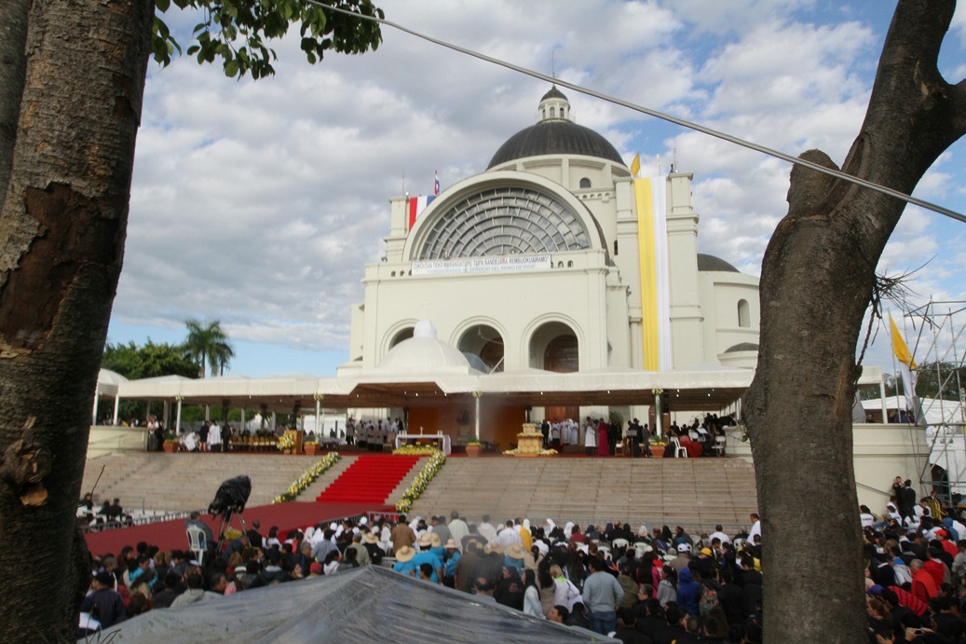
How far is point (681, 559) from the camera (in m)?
7.68
